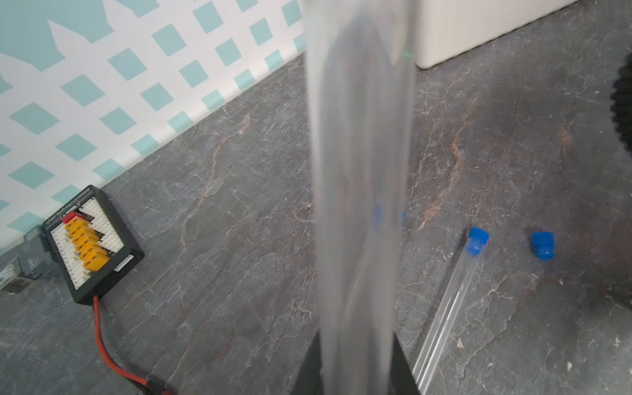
Q1. Say the depth of the blue stopper @ 478,241. No need to be exact. Tell me briefly.
A1. Estimated at 232mm.

Q2. Report the depth value at pixel 276,344. No need to be exact. Tell me briefly.
A2. The depth is 259mm.

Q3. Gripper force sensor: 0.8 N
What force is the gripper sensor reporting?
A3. 0.8 N

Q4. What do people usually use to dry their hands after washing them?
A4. A towel

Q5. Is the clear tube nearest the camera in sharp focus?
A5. No, it's blurry.

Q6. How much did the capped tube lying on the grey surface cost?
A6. Can't tell from the photo.

Q7. distance from the blue stopper @ 478,241 to pixel 614,186? No need to be exact. Tell me briefly.
A7. Around 144mm, point to point.

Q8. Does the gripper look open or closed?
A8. It looks closed around a clear tube.

